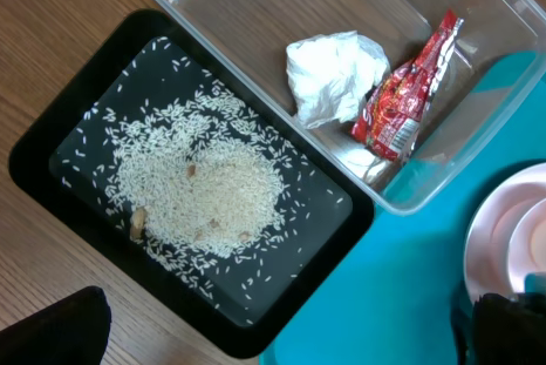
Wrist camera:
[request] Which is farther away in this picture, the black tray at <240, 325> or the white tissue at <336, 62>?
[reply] The black tray.
